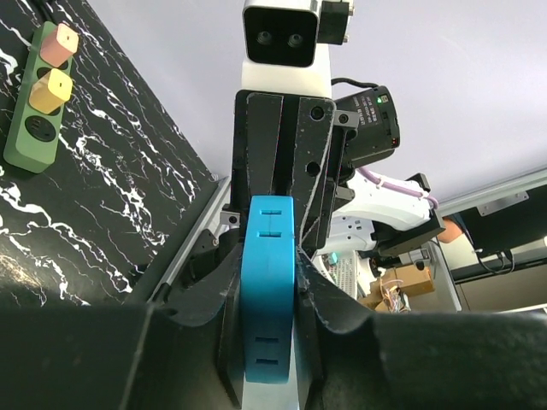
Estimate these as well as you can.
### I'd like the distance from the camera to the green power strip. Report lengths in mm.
416

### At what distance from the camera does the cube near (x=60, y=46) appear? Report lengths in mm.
453

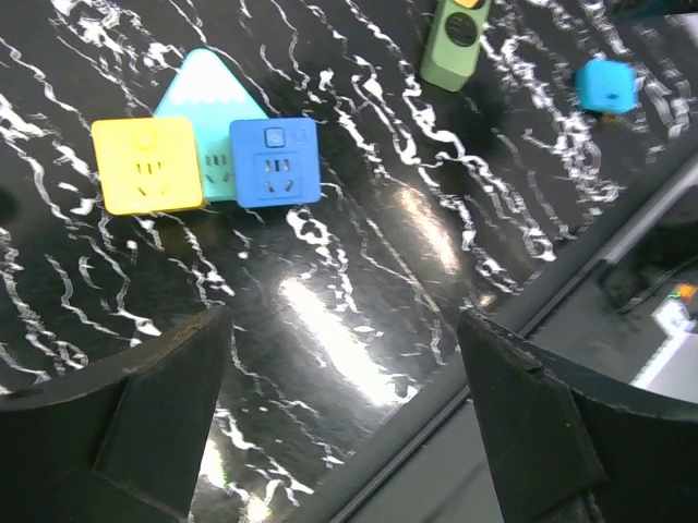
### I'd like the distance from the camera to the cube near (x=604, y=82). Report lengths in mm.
476

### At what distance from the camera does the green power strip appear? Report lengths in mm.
413

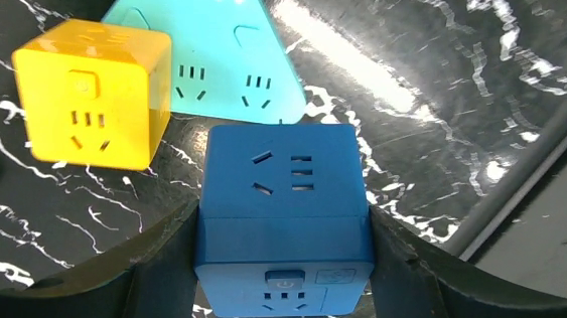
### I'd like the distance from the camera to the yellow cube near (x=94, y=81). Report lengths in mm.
180

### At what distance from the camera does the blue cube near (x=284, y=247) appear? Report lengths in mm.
124

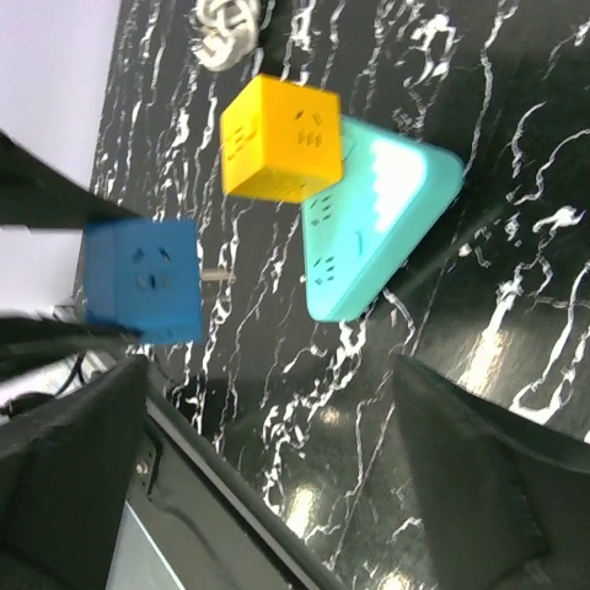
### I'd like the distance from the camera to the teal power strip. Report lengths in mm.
294

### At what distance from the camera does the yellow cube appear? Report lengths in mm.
287

